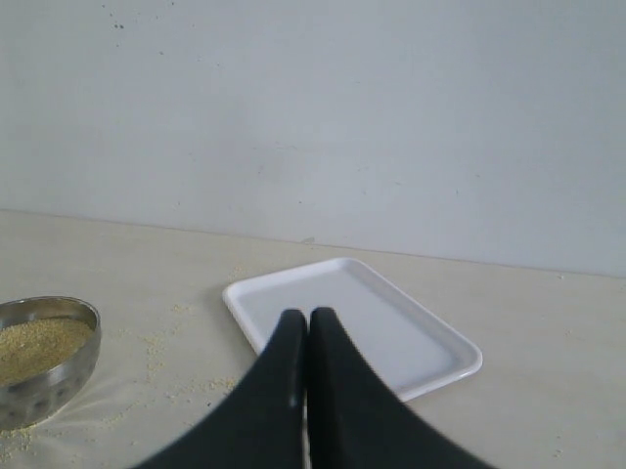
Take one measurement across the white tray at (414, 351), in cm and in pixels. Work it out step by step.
Actual size ≈ 29.6 cm
Edges: (235, 283), (482, 364)
Size in pixels = √((482 - 235)² + (364 - 283)²) = 260 px
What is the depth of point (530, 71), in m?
0.554
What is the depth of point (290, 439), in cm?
6.6
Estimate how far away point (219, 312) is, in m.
0.561
